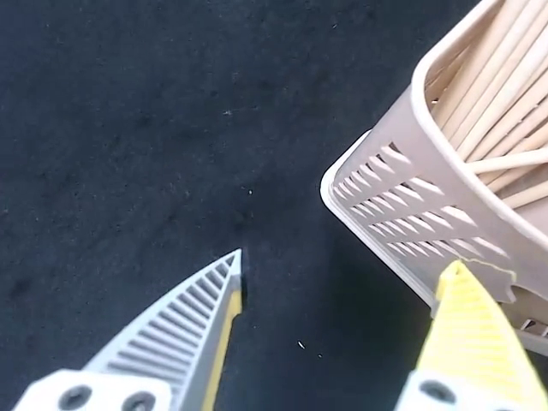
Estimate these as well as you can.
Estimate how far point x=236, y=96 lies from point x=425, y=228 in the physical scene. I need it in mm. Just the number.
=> 164
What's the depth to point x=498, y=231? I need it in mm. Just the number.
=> 131
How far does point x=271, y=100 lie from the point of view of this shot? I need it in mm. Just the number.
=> 280
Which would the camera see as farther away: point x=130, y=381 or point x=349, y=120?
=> point x=349, y=120
